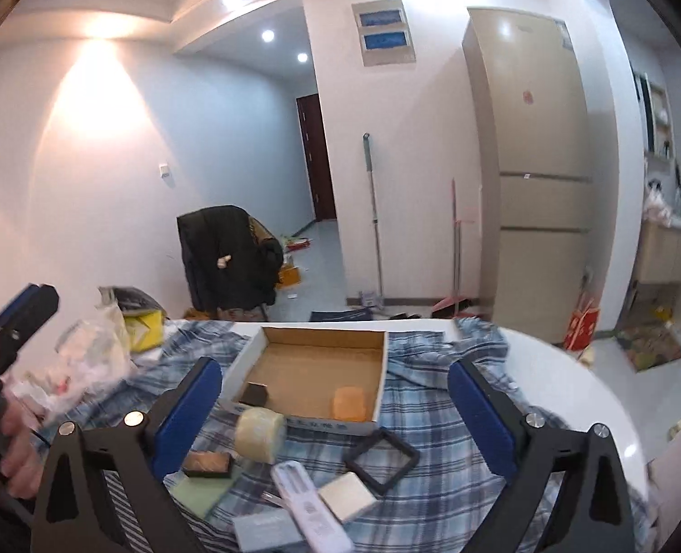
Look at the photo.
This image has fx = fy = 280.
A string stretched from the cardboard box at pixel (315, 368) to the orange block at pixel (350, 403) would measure 112 millimetres.
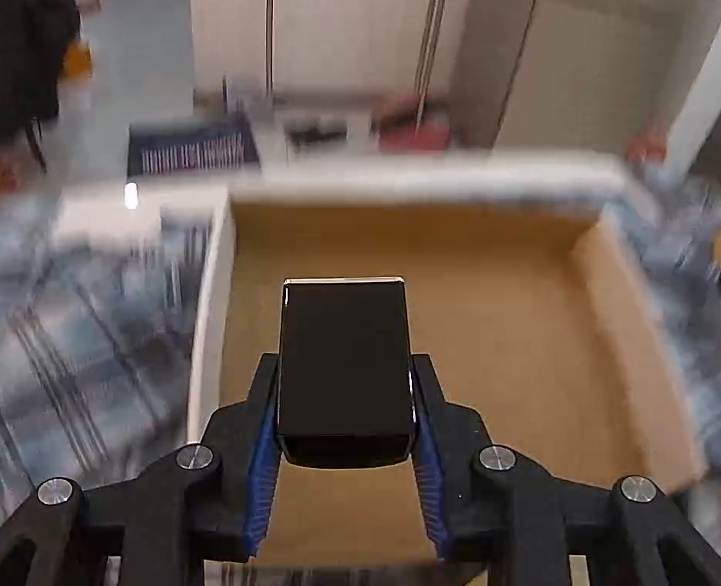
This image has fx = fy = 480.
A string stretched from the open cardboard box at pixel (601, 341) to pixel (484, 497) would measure 239 millimetres.
